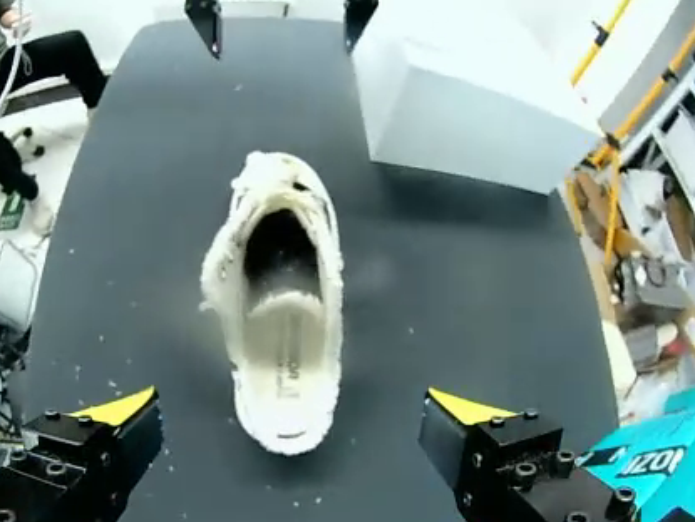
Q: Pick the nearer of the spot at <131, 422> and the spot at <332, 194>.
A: the spot at <131, 422>
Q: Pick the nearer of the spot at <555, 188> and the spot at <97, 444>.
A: the spot at <97, 444>
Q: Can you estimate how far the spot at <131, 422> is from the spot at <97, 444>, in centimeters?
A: 1.6 cm
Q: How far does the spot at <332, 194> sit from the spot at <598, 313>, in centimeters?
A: 40.1 cm
